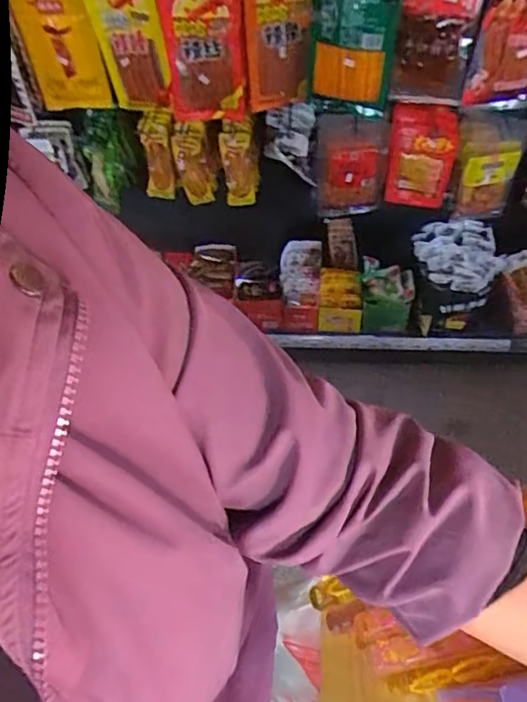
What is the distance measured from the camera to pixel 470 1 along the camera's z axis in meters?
1.14

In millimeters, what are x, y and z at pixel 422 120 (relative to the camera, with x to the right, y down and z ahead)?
(372, -537, 1378)

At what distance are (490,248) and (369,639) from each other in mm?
1284

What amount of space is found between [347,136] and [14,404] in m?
1.42

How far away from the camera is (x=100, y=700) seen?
20.2cm

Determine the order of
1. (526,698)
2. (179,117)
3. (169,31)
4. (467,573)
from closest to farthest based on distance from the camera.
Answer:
(467,573) → (526,698) → (169,31) → (179,117)

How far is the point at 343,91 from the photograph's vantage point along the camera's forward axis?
1357mm

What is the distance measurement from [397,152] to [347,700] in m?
1.27

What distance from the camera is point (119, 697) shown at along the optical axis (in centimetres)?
20.6

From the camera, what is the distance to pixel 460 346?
1.69 meters

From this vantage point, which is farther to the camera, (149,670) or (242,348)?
(242,348)

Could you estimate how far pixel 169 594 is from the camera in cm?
21.8

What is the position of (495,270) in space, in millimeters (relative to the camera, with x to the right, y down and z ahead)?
(631, -218, 1569)

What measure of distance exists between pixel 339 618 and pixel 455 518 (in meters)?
0.31

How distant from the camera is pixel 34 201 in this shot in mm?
209

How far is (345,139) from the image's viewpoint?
146.2 cm

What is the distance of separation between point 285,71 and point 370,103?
213 mm

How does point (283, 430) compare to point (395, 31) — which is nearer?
point (283, 430)

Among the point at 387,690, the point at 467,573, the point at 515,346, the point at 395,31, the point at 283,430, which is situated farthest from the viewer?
the point at 515,346

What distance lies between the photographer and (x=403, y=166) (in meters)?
1.48

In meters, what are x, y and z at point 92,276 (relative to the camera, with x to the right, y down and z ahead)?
(-0.061, -0.026, 0.211)

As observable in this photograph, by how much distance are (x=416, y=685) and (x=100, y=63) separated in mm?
1393

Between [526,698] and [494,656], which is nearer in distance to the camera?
[526,698]
